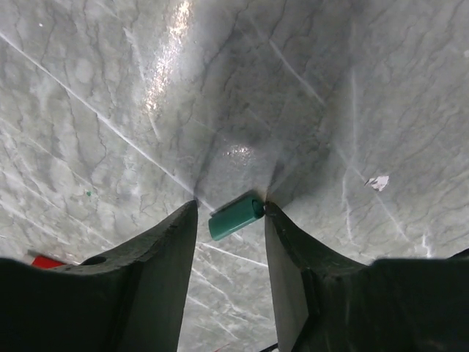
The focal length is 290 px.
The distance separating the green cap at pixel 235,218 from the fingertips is 0.5 cm.
